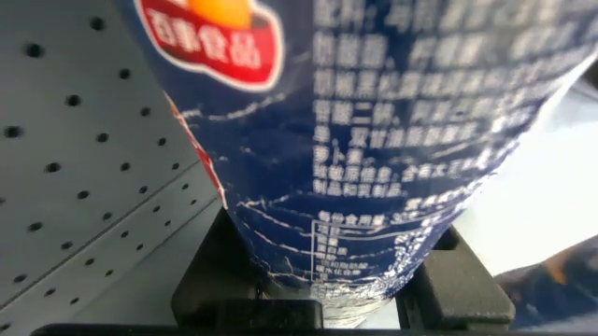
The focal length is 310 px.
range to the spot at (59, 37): 113 millimetres.
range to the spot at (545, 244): 259 millimetres.
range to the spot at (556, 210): 282 millimetres.
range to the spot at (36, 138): 126 millimetres.
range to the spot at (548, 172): 310 millimetres.
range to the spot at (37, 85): 116 millimetres.
